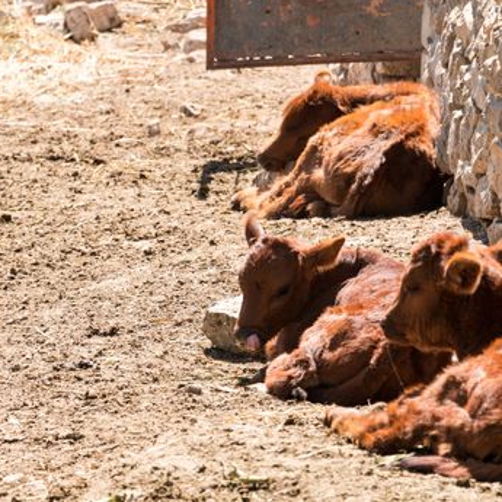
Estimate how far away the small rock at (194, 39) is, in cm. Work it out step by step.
Edges: (180, 41), (206, 41)
Physical size ≈ 25.7 cm
Apparent size = 206 − 180 = 26 px
Focal length ≈ 1830 px
Depth = focal length × physical size / apparent size = 1830 × 25.7 / 26 = 1808.9 cm
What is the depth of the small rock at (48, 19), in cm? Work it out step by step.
Edges: (33, 19), (64, 20)
Physical size ≈ 32.6 cm
Apparent size = √((64 − 33)² + (20 − 19)²) = 31 px
Depth = focal length × physical size / apparent size = 1830 × 32.6 / 31 = 1924.5 cm
